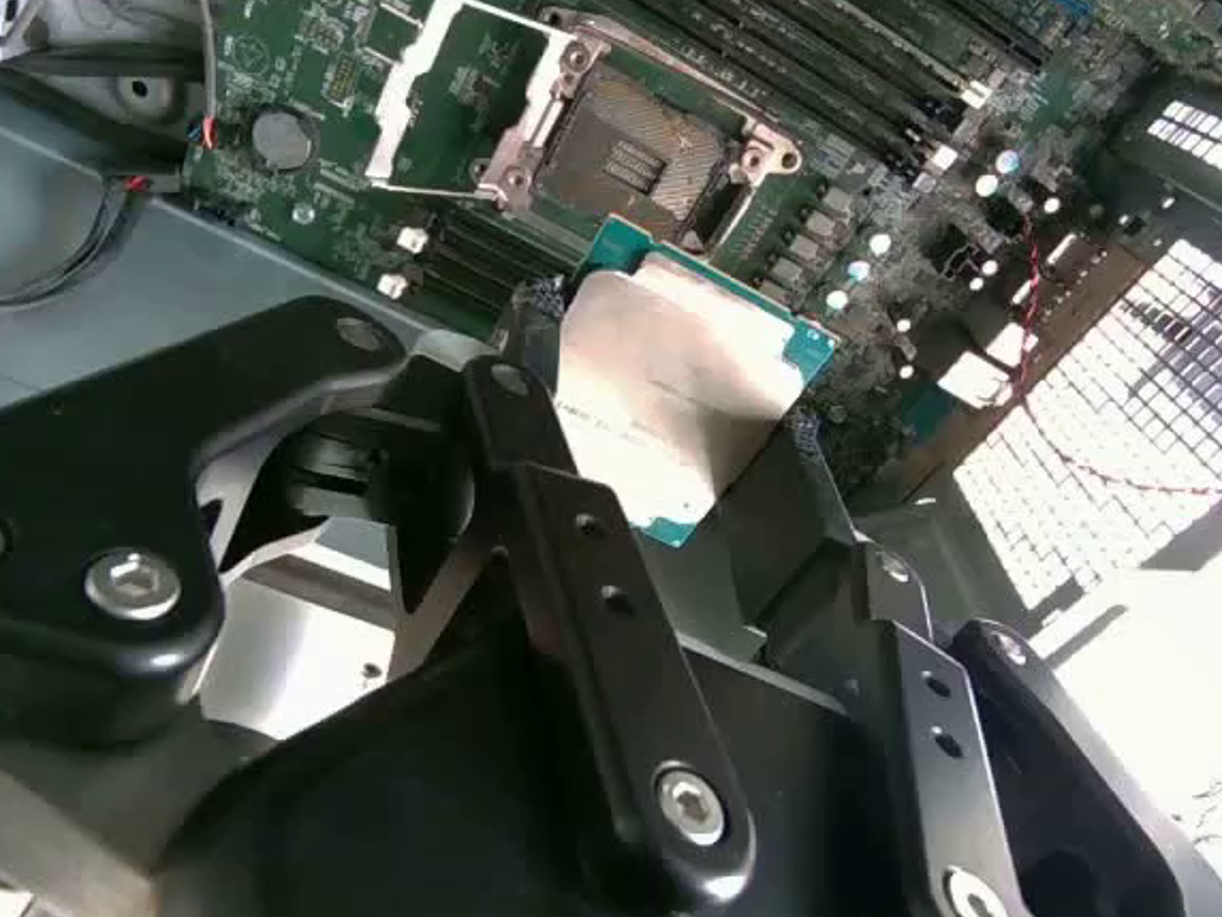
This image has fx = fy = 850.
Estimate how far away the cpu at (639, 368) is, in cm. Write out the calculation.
Physical size ≈ 4.3 cm
Edges: (567, 315), (754, 454)
Apparent size = √((754 - 567)² + (454 - 315)²) = 233 px
Depth = focal length · physical size / apparent size = 850 · 4.3 / 233 = 15.7 cm
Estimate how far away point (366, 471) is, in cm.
10.7
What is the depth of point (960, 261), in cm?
30.9
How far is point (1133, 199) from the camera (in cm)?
29.0
